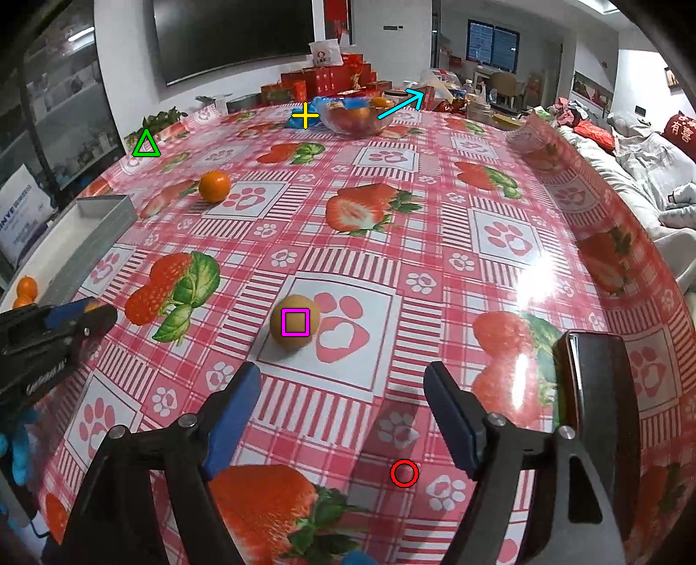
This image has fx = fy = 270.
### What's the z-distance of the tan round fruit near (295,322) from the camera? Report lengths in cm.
Looks like 12.5 cm.

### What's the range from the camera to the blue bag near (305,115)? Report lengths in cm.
About 38.4 cm.

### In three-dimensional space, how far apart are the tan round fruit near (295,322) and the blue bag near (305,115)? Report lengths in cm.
It's about 41.9 cm.

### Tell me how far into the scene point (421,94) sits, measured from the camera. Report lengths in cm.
I'd say 75.1 cm.

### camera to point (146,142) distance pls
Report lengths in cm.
38.2 cm.

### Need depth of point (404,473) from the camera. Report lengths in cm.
I'd estimate 10.0 cm.

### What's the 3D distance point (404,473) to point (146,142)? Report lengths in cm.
Just about 66.5 cm.

